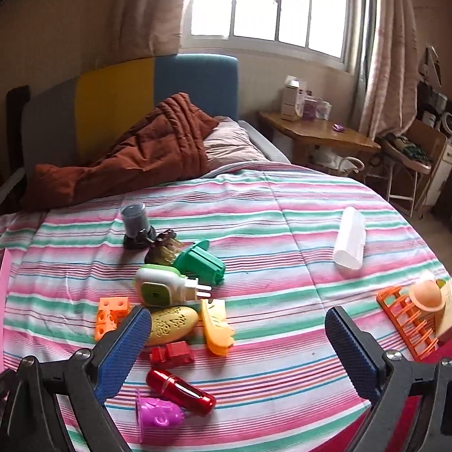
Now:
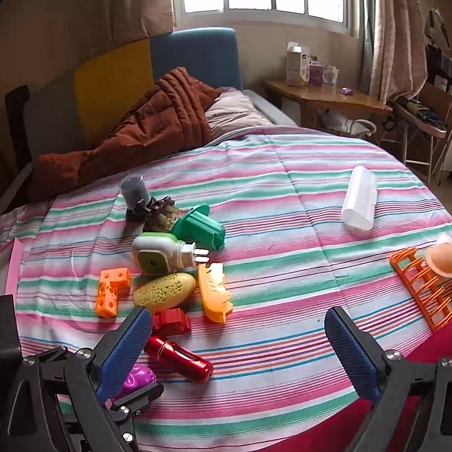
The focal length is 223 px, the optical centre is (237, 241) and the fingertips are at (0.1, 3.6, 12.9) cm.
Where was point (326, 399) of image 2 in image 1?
[323, 422]
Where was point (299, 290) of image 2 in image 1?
[295, 326]
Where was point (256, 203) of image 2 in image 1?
[253, 240]
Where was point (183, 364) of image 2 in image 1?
[187, 398]
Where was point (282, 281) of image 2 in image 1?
[279, 317]
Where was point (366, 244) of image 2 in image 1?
[355, 282]
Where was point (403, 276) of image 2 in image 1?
[389, 311]
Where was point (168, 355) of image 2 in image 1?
[172, 390]
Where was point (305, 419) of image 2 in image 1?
[304, 441]
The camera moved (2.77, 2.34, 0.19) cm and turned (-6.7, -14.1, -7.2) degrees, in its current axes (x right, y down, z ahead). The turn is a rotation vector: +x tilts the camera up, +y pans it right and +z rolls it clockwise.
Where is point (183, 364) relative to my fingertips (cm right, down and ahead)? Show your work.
Same point in image 1: (187, 398)
Lens distortion: too large to triangulate
Depth ≈ 18.6 cm
Right of the camera ≈ -5.2 cm
Down from the camera ≈ 11.8 cm
From the fingertips = (right, down, depth) - fingertips = (-5.2, 11.8, 18.6) - (0.1, 3.6, 12.9) = (-5.3, 8.2, 5.7) cm
Would closing now pinch that exact spot? no
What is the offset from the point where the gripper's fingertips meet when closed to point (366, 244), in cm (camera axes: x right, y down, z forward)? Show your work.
Same point in image 1: (355, 282)
Lens distortion: too large to triangulate
Depth ≈ 28.8 cm
Right of the camera ≈ 18.8 cm
Down from the camera ≈ 0.3 cm
From the fingertips = (right, down, depth) - fingertips = (18.8, 0.3, 28.8) - (0.1, 3.6, 12.9) = (18.7, -3.3, 15.9) cm
Would closing now pinch that exact spot? no
